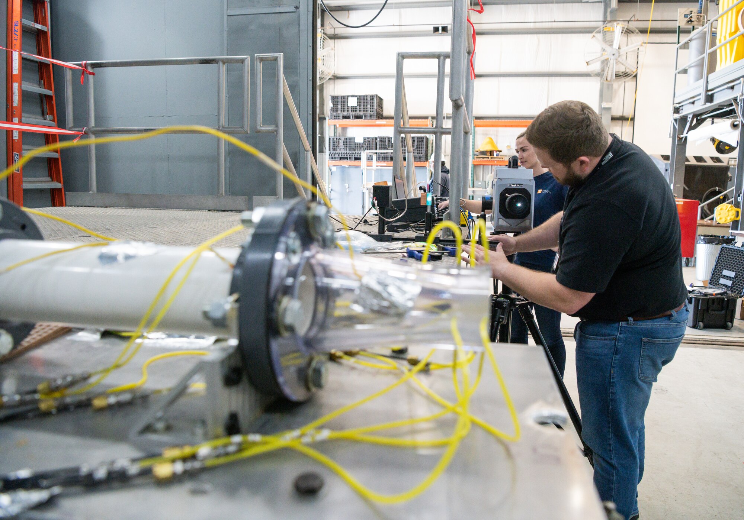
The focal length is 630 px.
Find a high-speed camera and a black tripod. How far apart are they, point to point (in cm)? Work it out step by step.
High-speed camera: pixel (512, 200), depth: about 197.2 cm
Black tripod: pixel (526, 314), depth: about 187.0 cm
Difference in the image plane: about 35.3 cm
Depth difference = 197.2 - 187.0 = 10.2 cm
Total distance = sqrt(difference in the image plane^2 + depth difference^2) = sqrt(35.3^2 + 10.2^2) = 36.7 cm
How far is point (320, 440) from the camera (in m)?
0.910
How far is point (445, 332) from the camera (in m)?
1.006
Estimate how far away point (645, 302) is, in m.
1.515
